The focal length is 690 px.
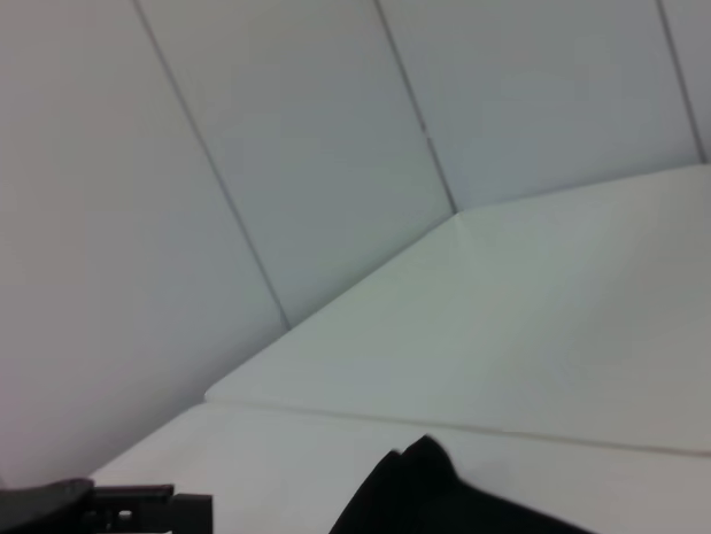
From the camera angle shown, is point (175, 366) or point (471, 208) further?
point (471, 208)

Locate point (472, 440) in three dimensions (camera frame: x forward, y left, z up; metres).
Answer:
(0.506, -0.085, -0.126)

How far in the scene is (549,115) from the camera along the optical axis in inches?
39.17

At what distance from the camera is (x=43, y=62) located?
77.8 centimetres

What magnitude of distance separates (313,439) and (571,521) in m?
0.268

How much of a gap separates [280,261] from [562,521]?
0.633 metres

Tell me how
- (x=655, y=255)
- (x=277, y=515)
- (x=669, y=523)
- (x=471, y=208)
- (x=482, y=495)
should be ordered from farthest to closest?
1. (x=471, y=208)
2. (x=655, y=255)
3. (x=277, y=515)
4. (x=482, y=495)
5. (x=669, y=523)

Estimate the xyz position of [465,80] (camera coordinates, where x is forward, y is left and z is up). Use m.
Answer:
(1.044, -0.165, 0.278)

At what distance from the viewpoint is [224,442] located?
0.676 meters

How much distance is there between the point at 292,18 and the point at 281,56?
57 mm

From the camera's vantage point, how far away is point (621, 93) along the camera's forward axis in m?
0.920

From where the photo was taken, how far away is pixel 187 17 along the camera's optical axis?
0.879 metres

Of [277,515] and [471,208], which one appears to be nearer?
[277,515]

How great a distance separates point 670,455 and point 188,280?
2.035 ft

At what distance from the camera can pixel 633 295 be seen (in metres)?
0.627

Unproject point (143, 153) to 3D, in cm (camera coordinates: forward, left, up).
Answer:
(84.7, 25.6, 13.7)

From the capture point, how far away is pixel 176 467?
0.668 meters

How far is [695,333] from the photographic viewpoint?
52.4 cm

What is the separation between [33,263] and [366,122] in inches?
20.24

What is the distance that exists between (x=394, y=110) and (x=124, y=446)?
62.1 cm

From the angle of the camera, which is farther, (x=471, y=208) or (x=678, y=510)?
(x=471, y=208)

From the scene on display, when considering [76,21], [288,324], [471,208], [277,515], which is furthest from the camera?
[471,208]

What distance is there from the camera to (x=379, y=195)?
107.3 centimetres
